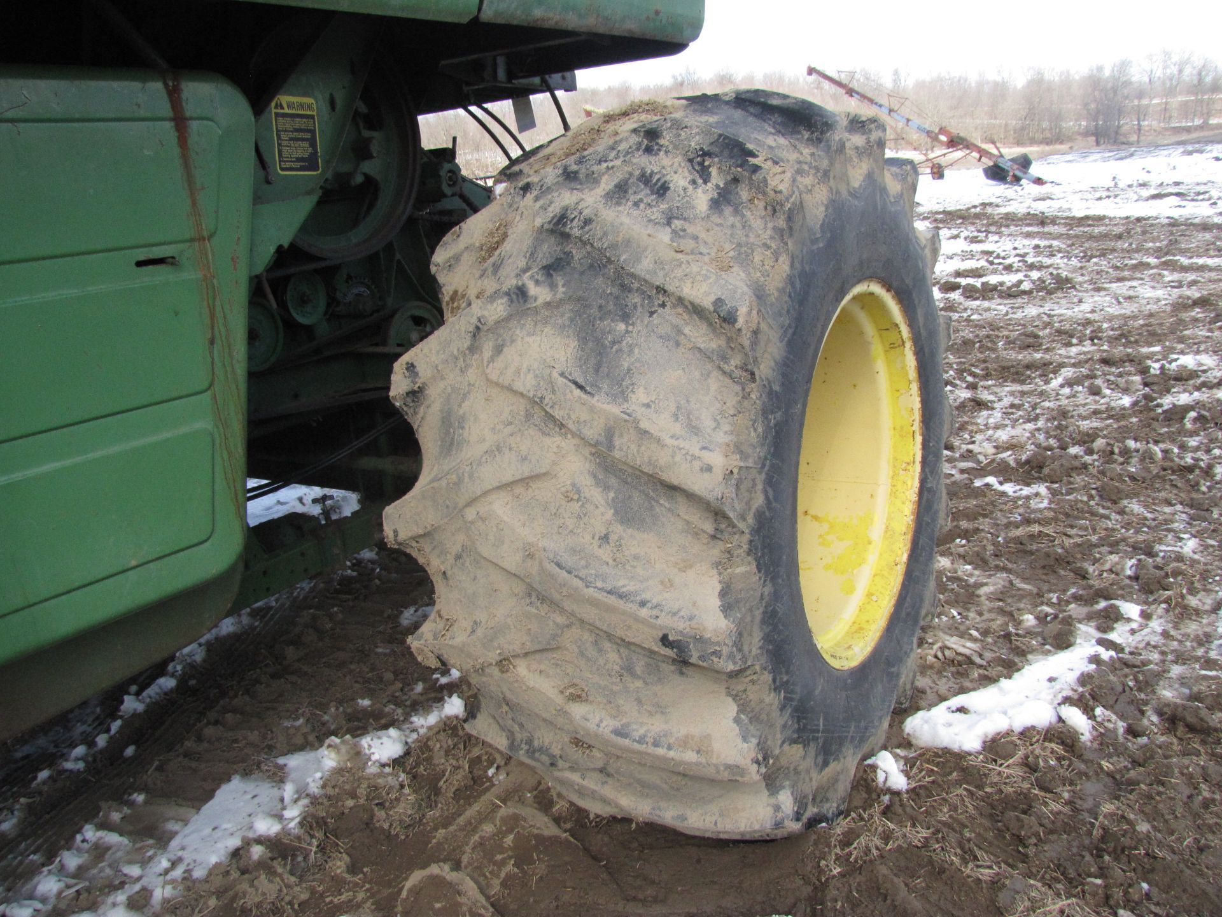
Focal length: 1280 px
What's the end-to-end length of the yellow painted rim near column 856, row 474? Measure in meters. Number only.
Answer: 0.96
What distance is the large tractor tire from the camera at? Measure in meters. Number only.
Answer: 2.26
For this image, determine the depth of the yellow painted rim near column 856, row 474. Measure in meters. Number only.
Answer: 3.24
